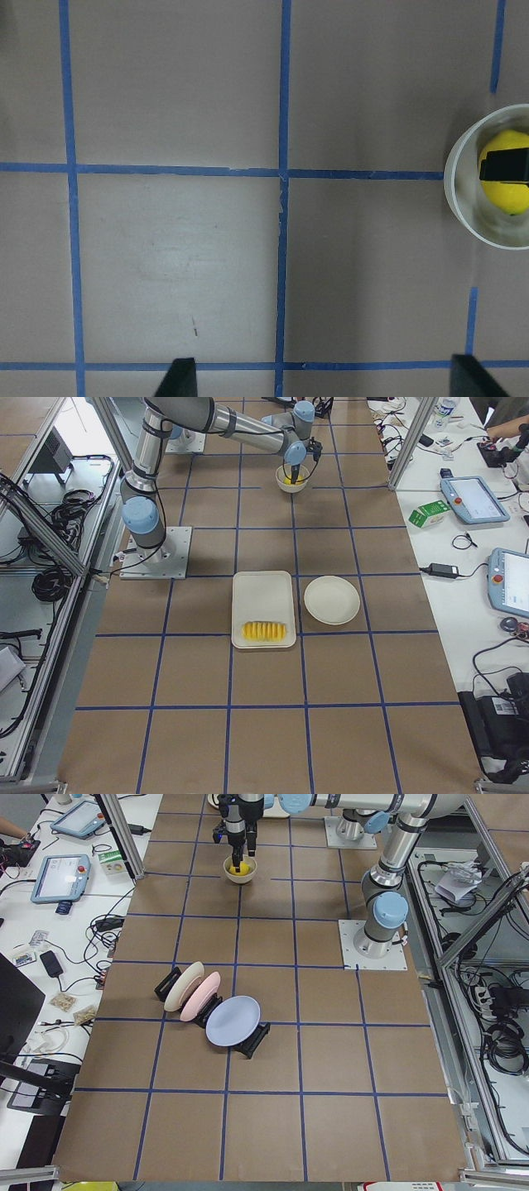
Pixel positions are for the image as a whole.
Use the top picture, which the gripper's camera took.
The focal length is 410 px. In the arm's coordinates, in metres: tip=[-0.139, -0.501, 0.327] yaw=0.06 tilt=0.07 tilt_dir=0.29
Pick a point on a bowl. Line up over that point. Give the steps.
Bowl: pixel (508, 235)
Where the gripper would land: (283, 237)
Offset right in the picture ≈ 0.255 m
Offset up in the picture ≈ 0.001 m
Picture right, in the arm's axes = (cos(yaw), sin(yaw)) = (cos(0.06), sin(0.06)) = (0.998, 0.060)
Picture up, in the arm's axes = (-sin(yaw), cos(yaw)) = (-0.060, 0.998)
Move = offset right * picture right + offset up * picture up = 0.255 * (0.998, 0.060) + 0.001 * (-0.060, 0.998) = (0.254, 0.016) m
New position = tip + move = (-0.139, -0.501) + (0.254, 0.016) = (0.115, -0.485) m
Distance to move = sqrt(0.254^2 + 0.016^2) = 0.255 m
Lined up to begin with (within 0.02 m)? 0.255 >= 0.02, so no
